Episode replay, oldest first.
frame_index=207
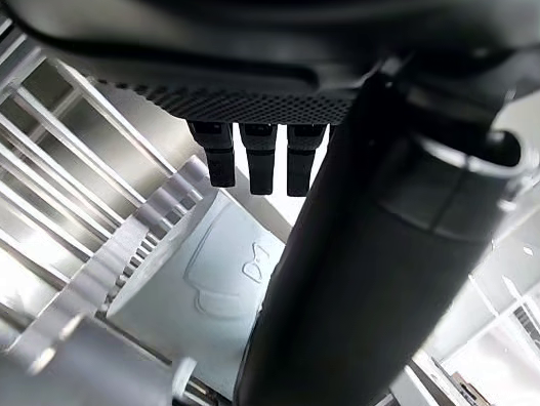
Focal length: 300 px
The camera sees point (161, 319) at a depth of 10.1 centimetres.
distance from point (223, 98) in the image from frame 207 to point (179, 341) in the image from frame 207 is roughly 7.8 centimetres
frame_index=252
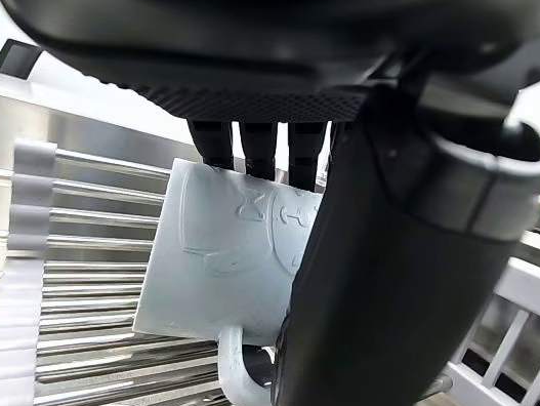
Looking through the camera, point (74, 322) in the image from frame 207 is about 14.7 centimetres away.
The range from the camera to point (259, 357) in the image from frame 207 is 6.4 centimetres.
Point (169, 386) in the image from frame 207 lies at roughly 6.2 centimetres from the camera.
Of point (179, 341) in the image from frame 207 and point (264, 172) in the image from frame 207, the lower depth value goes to point (179, 341) in the image from frame 207.
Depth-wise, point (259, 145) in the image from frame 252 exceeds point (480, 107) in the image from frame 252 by 7.9 centimetres.
